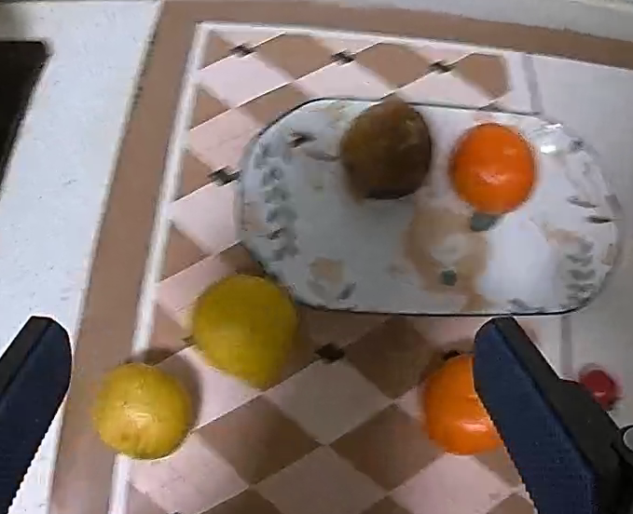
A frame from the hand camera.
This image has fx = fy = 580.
Depth estimate for the spot at 576,149, please.
A. 11.2 cm B. 26.1 cm C. 17.1 cm D. 39.9 cm
=> D.
Of the two, the spot at 110,298 and the spot at 77,29, which is closest to the camera?
A. the spot at 77,29 B. the spot at 110,298
=> B.
Which one's nearer, the spot at 212,74 or the spot at 314,426?
A. the spot at 212,74 B. the spot at 314,426
=> B.
Please estimate how far the spot at 110,298 lies from the spot at 212,74.
A. 9.2 cm B. 19.4 cm
=> B.
